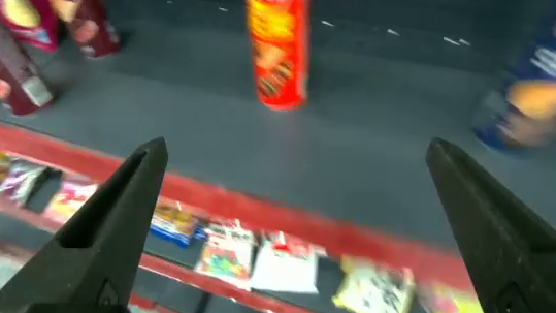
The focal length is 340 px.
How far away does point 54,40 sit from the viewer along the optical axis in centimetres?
57.2

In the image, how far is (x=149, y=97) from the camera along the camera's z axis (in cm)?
48.5

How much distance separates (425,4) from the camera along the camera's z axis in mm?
460

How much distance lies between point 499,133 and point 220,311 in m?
0.974

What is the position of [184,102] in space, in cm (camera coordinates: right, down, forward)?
(-13.1, -7.5, 47.6)

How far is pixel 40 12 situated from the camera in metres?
0.563

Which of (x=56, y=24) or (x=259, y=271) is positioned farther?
(x=259, y=271)

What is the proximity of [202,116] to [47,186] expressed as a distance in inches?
27.77

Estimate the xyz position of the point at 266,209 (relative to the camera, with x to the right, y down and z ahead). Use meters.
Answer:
(-0.012, 0.058, 0.368)

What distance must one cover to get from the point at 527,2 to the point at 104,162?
553 mm

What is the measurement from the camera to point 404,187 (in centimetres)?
37.6

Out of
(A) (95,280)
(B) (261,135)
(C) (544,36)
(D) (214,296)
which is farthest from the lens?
(D) (214,296)

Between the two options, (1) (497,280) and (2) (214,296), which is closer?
(1) (497,280)

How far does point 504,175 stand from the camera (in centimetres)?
38.6

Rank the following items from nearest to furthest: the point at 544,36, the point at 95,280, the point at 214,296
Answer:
1. the point at 95,280
2. the point at 544,36
3. the point at 214,296

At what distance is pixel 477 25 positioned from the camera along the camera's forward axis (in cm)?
45.8

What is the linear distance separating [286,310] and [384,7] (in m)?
0.597

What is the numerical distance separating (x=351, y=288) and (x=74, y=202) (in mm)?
698

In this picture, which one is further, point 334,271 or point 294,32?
point 334,271

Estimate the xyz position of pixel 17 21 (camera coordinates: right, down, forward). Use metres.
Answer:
(-0.433, -0.225, 0.557)

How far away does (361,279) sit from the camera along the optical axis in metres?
0.707

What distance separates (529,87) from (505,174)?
0.332 feet

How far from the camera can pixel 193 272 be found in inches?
29.63
